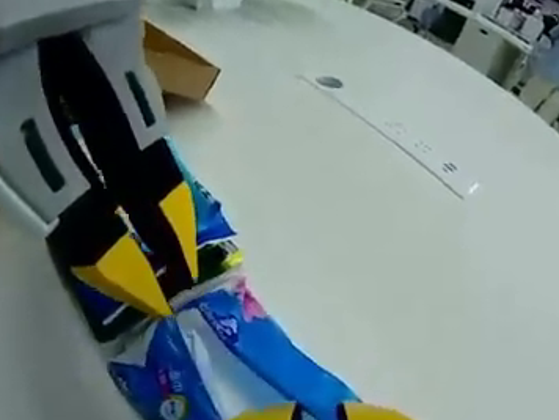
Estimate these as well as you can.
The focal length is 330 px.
The spot at pixel (269,164) appears at a camera distance of thirty-one centimetres.
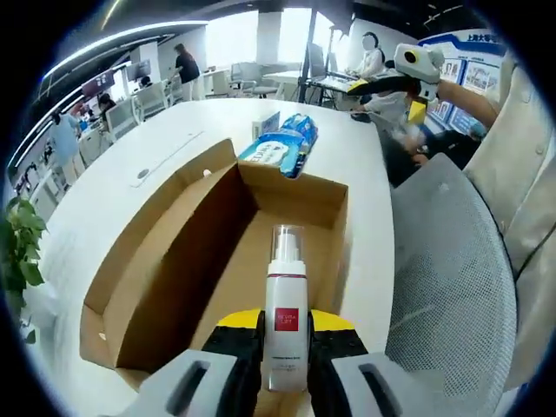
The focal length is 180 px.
The spot at pixel (227,114) appears at a camera distance of sixty centimetres.
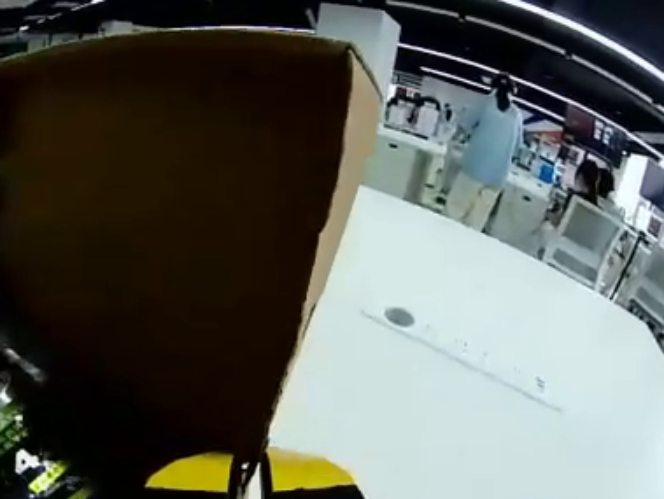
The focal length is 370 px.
The spot at pixel (430,83) appears at a camera distance of six hundred eight centimetres.
